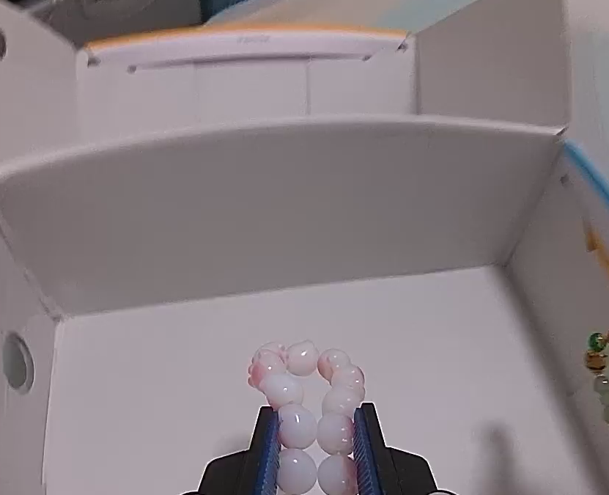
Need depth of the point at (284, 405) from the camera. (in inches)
Maybe 4.5 inches.
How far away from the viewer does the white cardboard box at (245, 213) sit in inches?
Roughly 9.5 inches from the viewpoint.
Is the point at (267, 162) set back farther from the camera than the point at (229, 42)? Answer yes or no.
No
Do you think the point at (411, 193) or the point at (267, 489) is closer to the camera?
the point at (267, 489)
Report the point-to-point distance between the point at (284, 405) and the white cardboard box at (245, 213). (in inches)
That's roughly 5.6 inches.
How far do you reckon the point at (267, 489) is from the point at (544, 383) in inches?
Roughly 9.2 inches in a straight line.
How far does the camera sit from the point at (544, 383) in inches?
The depth is 9.7 inches.
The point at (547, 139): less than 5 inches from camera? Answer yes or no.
No
